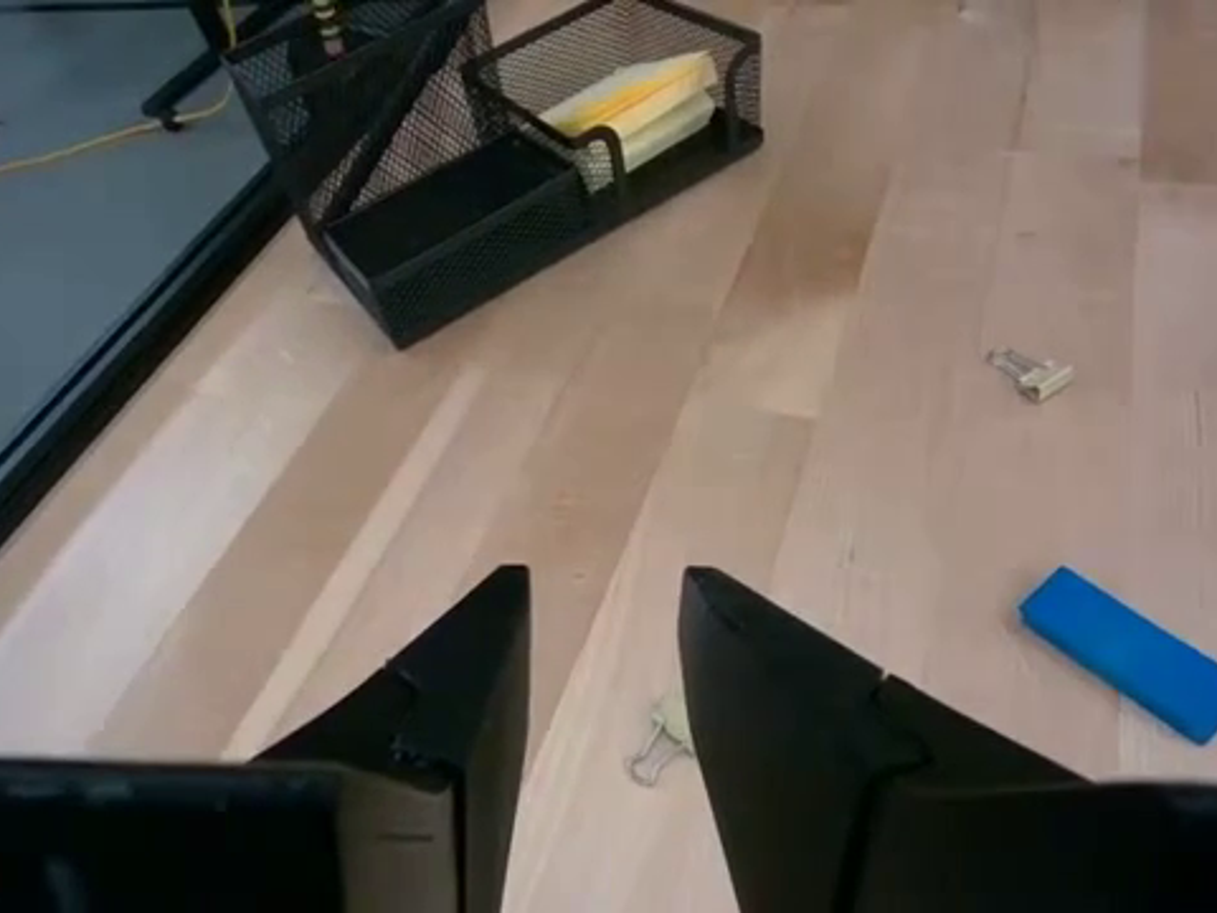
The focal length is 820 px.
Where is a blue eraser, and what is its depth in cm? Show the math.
Location: (1132, 653)
Endpoints: (1110, 686), (1152, 622)
Size in pixels = √((1152 - 1110)² + (686 - 622)²) = 77 px
Actual size ≈ 2.1 cm
Depth = focal length · actual size / size in pixels = 820 · 2.1 / 77 = 22.4 cm
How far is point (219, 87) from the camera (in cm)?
256.7
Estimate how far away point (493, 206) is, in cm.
36.5
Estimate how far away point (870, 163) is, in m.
0.370
